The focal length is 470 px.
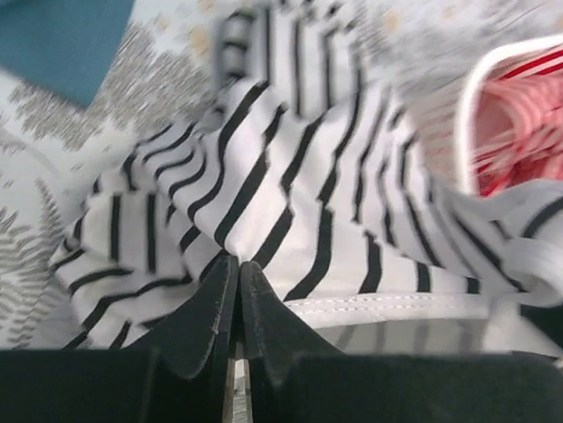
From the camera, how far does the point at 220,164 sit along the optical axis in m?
0.207

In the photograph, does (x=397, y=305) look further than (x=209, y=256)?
No

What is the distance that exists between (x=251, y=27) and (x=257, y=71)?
36 mm

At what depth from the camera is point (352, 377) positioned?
1.29 inches

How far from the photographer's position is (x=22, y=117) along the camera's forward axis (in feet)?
0.812

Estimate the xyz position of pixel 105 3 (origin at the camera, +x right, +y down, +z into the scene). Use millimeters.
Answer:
(-103, -122, 266)

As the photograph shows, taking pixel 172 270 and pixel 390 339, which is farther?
pixel 172 270

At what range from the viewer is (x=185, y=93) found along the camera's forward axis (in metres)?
0.302

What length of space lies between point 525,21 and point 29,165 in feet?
1.680

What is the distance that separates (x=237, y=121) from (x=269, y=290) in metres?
0.127

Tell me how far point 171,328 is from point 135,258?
0.163 meters

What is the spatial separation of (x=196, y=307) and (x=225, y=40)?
25.7 centimetres

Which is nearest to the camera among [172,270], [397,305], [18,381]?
[18,381]

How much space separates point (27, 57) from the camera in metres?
0.244

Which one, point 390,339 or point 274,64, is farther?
point 274,64

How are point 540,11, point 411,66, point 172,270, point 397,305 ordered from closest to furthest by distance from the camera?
point 397,305 → point 172,270 → point 411,66 → point 540,11

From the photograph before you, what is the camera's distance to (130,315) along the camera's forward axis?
234 millimetres

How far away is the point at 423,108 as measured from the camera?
370mm

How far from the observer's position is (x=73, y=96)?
10.13 inches

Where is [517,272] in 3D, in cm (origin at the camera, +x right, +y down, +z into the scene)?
(8.1, 2.1, 16.8)

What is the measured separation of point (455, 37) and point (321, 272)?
37.1 cm

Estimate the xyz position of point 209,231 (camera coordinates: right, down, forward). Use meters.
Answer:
(-0.028, 0.008, 0.178)

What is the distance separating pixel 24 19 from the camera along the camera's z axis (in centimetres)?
24.0
